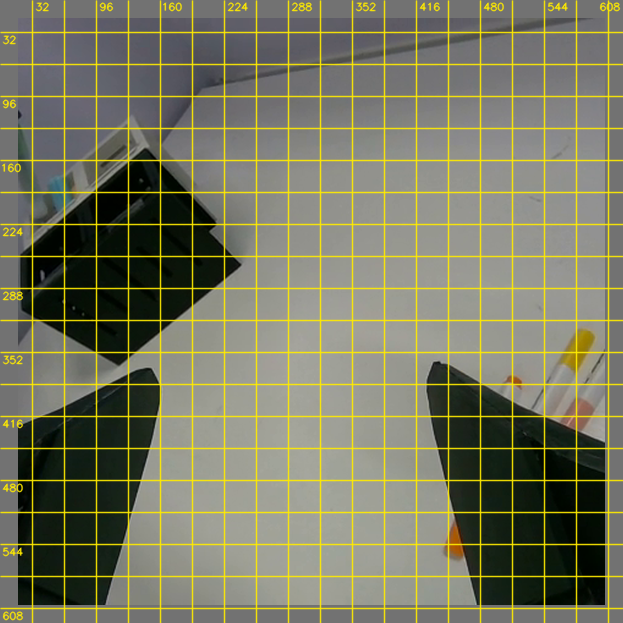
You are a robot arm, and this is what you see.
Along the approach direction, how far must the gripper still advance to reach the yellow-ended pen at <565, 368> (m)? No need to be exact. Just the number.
0.09
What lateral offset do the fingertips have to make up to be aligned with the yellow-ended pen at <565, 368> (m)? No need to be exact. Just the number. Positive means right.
+0.17
